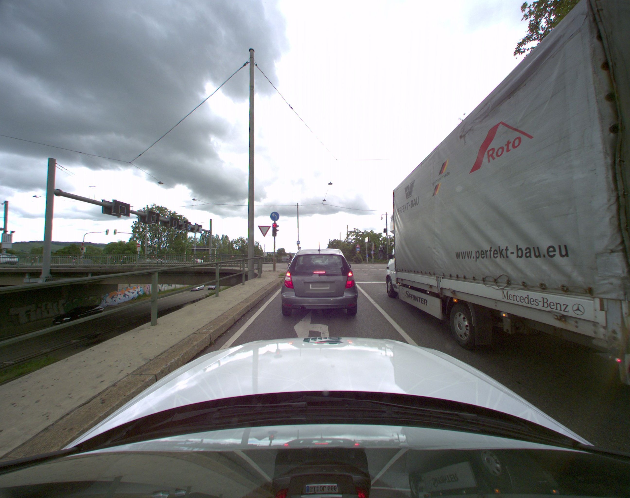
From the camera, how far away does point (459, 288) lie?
338 centimetres

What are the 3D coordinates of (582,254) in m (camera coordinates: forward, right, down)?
(1.75, 1.96, 0.05)

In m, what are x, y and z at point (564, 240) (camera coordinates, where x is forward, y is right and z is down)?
(1.89, 1.97, -0.06)

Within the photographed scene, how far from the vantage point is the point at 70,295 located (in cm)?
3195

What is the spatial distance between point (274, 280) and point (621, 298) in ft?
32.7

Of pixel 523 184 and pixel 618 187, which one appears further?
pixel 523 184

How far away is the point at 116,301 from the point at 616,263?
173 ft

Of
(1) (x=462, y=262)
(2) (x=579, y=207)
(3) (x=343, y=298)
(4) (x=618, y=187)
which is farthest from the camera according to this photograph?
(3) (x=343, y=298)

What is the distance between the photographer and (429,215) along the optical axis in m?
4.26

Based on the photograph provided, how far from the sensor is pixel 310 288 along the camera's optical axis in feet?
17.4

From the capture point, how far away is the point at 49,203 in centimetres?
1672

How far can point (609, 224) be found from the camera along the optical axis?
1605mm

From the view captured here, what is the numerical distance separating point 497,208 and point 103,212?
28.8m

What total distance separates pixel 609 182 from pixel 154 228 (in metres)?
87.1

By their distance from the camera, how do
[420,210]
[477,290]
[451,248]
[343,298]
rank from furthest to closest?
[343,298] > [420,210] > [451,248] > [477,290]

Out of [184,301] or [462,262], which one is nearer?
[462,262]

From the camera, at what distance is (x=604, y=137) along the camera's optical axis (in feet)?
5.28

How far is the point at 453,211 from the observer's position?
3503mm

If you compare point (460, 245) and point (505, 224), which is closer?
point (505, 224)

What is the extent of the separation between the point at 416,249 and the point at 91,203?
26204 mm

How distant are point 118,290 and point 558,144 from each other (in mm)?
53474

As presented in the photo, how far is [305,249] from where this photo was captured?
5.64 metres

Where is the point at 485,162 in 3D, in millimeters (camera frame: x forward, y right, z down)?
(2848, 2014, -1017)
